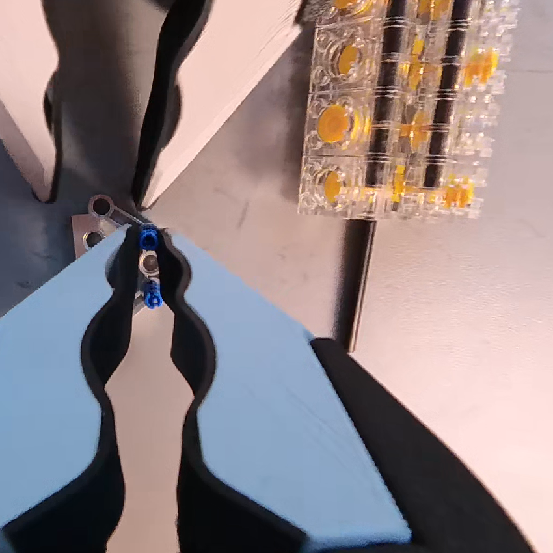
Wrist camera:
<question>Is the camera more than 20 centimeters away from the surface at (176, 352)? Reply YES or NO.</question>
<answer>NO</answer>
